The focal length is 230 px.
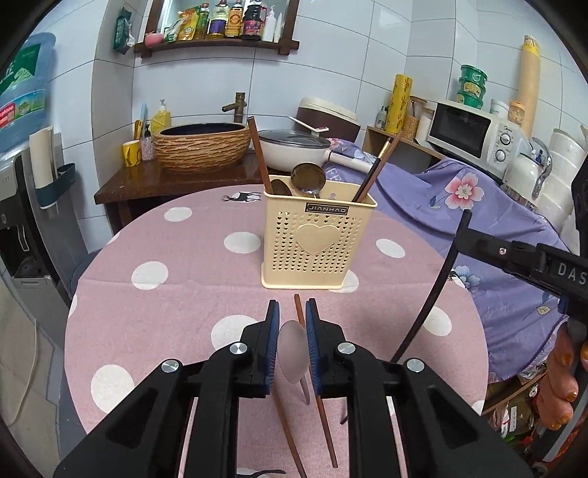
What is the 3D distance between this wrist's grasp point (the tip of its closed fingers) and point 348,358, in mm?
63

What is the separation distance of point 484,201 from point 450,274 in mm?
386

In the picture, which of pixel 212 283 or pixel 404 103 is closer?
pixel 212 283

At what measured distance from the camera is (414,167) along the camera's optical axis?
1.061 metres

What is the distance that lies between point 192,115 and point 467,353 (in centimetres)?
126.5

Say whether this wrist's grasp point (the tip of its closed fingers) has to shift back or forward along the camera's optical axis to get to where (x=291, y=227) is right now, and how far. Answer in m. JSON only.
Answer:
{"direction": "forward", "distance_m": 0.144}

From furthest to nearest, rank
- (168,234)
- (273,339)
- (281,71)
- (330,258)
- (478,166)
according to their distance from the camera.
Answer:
(281,71)
(478,166)
(168,234)
(330,258)
(273,339)

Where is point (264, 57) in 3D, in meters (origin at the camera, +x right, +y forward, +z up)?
(-0.140, 0.779, 0.899)

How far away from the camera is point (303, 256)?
309mm

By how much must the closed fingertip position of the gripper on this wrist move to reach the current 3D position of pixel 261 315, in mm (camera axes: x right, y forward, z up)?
(-44, 168, -59)

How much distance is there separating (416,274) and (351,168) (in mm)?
477

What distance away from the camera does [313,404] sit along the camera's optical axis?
0.675 feet

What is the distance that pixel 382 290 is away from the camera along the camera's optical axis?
0.365 meters

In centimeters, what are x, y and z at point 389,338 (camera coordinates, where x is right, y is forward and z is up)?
(13.8, 28.6, -13.2)

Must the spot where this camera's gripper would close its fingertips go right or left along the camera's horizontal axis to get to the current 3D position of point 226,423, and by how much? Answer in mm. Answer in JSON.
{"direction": "left", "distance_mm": 17}

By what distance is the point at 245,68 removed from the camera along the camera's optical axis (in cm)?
79.6

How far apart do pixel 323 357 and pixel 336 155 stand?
0.771m

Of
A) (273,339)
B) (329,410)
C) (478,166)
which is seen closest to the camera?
(273,339)

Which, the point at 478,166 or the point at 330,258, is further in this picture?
the point at 478,166

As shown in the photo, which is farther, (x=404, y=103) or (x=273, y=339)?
(x=404, y=103)

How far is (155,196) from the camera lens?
0.674 m

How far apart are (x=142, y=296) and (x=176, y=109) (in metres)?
0.955

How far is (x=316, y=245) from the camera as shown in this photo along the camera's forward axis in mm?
296

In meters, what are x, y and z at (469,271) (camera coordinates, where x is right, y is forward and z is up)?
(0.534, 0.532, -0.073)

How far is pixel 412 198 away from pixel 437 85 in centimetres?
74.3

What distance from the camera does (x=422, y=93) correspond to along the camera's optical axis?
0.887 meters

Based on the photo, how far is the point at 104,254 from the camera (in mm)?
330
